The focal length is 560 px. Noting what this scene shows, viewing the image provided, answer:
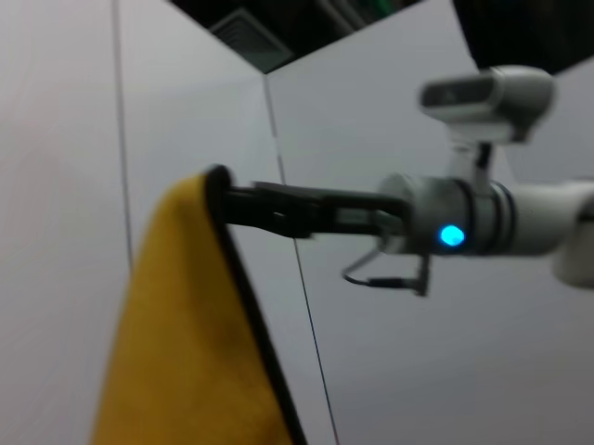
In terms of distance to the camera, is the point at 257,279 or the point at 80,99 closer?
the point at 80,99

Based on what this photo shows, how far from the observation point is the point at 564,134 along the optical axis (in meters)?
1.027

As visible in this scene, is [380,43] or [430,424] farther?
[380,43]

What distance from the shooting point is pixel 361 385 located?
0.826 m

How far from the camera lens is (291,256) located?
36.09 inches

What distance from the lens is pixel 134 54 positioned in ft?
2.624

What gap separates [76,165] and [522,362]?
60.4 centimetres

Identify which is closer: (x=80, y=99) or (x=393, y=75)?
(x=80, y=99)

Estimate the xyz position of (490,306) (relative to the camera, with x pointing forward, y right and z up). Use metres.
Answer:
(0.769, 0.270, -0.110)

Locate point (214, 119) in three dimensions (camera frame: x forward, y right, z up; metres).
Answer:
(0.899, -0.121, 0.169)

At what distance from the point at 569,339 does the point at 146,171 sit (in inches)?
22.85

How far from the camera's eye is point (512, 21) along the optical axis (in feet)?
10.207

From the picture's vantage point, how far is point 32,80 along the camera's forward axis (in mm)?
647

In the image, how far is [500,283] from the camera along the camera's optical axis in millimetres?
770

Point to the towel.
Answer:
(187,344)

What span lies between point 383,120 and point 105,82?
0.431 m

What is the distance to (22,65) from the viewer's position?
0.643 meters

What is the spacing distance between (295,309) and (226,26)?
1.976m
